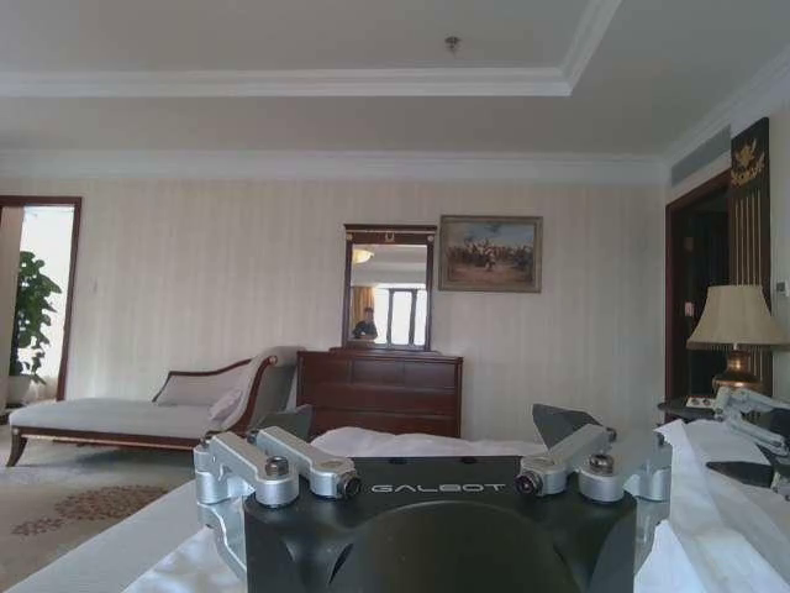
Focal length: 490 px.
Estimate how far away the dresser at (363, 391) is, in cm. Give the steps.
Physical size ≈ 114.7 cm
Opposite edges: (297, 390), (460, 393)
Apparent size = √((460 − 297)² + (393 − 390)²) = 163 px
Distance from the camera = focal length × physical size / apparent size = 490 × 114.7 / 163 = 344.8 cm
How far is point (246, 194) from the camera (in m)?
4.09
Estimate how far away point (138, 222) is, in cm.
414.2
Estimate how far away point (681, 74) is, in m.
2.71
